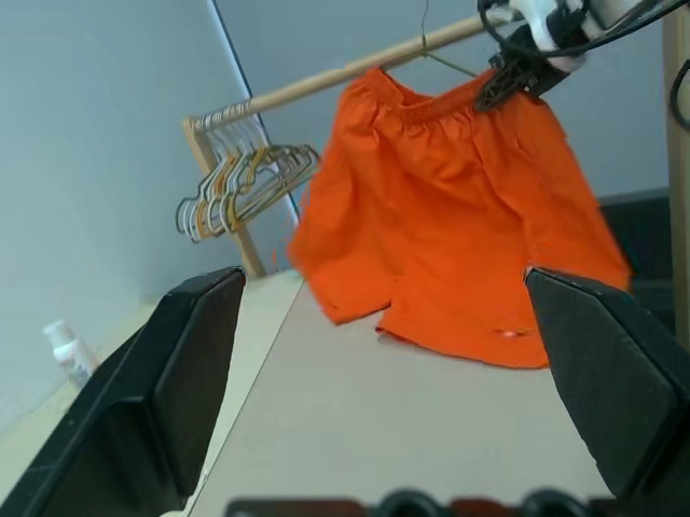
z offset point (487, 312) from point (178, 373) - 394 millimeters
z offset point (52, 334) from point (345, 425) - 143 millimeters
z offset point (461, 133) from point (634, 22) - 149 millimeters
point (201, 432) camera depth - 76 millimeters
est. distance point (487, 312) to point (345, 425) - 192 millimeters
